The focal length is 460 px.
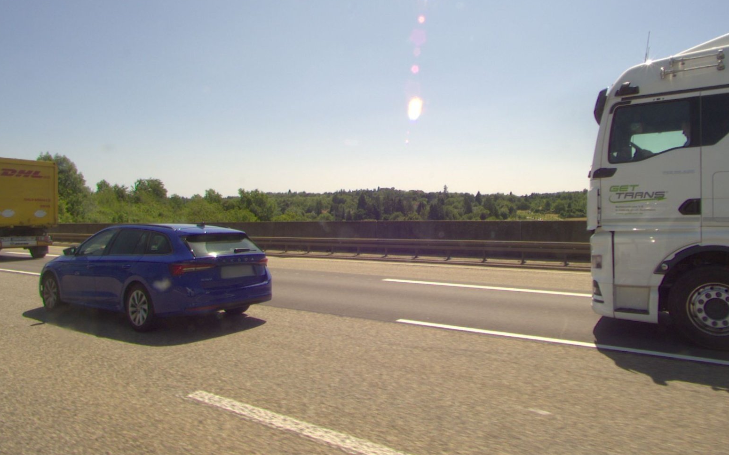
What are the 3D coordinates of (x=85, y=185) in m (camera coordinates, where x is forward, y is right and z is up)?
(62.17, -35.97, 5.26)

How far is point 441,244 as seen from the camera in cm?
1624

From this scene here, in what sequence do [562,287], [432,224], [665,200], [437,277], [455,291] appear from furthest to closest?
[432,224], [437,277], [562,287], [455,291], [665,200]

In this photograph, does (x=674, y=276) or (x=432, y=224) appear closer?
(x=674, y=276)

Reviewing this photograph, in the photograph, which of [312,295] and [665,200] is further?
[312,295]

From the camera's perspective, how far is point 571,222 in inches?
578

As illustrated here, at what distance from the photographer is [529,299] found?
28.2 ft

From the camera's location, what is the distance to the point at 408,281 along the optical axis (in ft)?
39.4

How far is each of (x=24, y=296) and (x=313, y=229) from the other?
489 inches

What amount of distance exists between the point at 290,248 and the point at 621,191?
17698mm

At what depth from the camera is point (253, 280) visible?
658 cm

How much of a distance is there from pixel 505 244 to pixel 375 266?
4.30m

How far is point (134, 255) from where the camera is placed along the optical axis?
6.81m

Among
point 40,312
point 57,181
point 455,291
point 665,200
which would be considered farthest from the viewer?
point 57,181

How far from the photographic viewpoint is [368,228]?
63.7 feet

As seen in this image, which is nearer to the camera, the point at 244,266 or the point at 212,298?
the point at 212,298

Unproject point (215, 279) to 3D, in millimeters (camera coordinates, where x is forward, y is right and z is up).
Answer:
(6143, -1918, -650)

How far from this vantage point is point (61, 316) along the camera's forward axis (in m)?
7.68

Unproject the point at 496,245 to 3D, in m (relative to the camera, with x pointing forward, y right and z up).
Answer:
(15.05, 4.40, -0.59)

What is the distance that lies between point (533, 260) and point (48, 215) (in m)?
20.1

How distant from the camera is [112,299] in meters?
6.99

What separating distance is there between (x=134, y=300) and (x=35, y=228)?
18.2 m

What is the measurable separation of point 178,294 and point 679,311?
651cm
